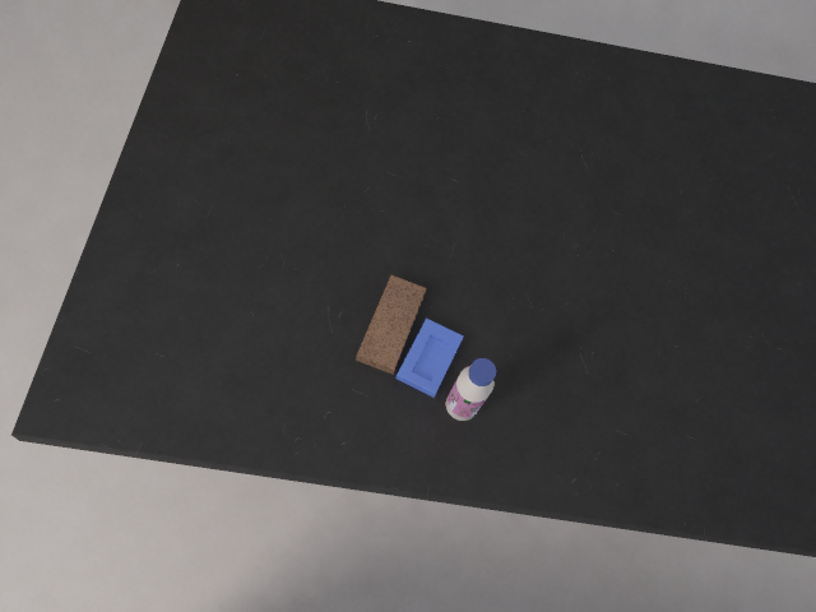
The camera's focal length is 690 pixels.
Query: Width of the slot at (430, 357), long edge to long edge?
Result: approximately 2.8cm
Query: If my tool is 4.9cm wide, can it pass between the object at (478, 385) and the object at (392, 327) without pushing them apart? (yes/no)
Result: yes
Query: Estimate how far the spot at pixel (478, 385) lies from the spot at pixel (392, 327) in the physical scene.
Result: approximately 17.3cm
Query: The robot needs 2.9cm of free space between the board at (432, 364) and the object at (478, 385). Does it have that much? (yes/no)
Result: no
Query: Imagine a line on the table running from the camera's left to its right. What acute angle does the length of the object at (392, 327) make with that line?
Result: approximately 70°
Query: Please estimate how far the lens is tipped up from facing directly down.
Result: approximately 27°
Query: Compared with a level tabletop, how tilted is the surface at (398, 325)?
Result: approximately 0°
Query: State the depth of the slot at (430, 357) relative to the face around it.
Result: approximately 0.6cm
